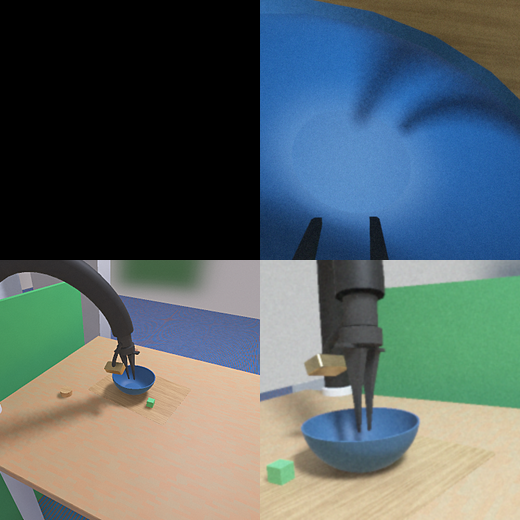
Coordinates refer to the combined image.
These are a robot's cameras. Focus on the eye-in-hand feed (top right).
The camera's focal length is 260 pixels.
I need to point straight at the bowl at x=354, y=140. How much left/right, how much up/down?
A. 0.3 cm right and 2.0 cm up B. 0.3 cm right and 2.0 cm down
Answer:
A.
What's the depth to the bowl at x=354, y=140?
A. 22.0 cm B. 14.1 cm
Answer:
B.
